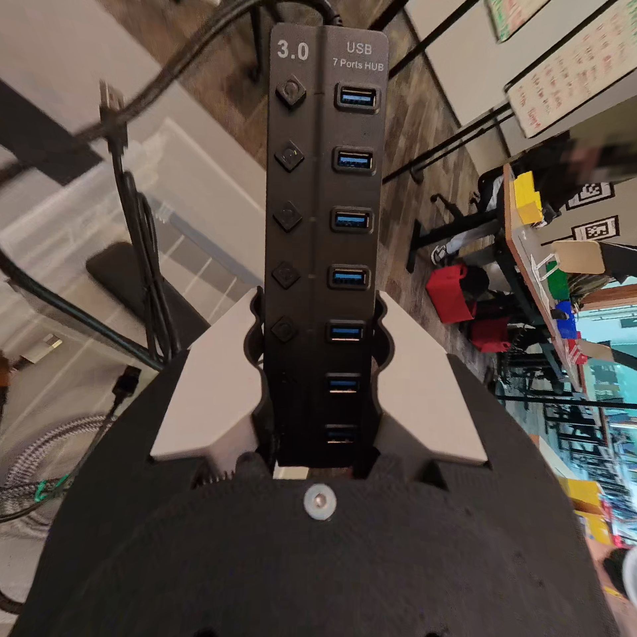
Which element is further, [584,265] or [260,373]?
[584,265]

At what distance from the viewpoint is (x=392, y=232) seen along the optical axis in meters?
2.08

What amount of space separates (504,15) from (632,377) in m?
5.65

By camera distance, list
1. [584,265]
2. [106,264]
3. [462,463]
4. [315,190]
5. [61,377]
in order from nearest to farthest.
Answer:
[462,463], [315,190], [61,377], [106,264], [584,265]

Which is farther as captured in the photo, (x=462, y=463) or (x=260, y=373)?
(x=260, y=373)

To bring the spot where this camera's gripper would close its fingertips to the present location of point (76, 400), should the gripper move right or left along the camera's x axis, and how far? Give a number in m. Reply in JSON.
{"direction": "left", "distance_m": 0.189}

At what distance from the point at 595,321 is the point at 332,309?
6768mm

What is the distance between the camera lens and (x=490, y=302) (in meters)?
2.59

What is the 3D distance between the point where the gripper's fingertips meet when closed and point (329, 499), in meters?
0.11

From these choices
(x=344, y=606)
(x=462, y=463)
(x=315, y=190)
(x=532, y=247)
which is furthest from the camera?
(x=532, y=247)

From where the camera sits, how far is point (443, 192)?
2.99 metres

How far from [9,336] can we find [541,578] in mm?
298

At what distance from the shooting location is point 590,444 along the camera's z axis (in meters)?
4.19

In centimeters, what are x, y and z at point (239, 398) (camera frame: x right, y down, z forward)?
(-2.2, 2.2, 7.4)

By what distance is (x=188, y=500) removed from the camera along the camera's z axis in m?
0.05

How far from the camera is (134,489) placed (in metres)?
0.06

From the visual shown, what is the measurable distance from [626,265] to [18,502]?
8.152 feet

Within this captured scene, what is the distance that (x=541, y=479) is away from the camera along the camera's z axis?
2.26 inches

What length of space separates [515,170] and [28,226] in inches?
108.10

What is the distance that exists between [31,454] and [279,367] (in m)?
0.21

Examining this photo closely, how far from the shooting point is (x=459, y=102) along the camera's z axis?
3.44 meters

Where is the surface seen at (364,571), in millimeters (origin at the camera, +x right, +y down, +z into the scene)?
(7, 39, 42)

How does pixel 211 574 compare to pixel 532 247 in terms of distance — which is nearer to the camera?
pixel 211 574

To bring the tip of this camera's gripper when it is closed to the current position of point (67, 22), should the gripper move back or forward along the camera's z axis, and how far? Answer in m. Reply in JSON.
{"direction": "forward", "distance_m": 0.093}

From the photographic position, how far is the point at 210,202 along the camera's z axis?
0.24 m

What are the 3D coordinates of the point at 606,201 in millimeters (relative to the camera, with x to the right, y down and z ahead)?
(3999, -1616, 3704)

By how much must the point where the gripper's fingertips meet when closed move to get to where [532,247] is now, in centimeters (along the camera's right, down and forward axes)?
(155.1, -49.7, 178.7)
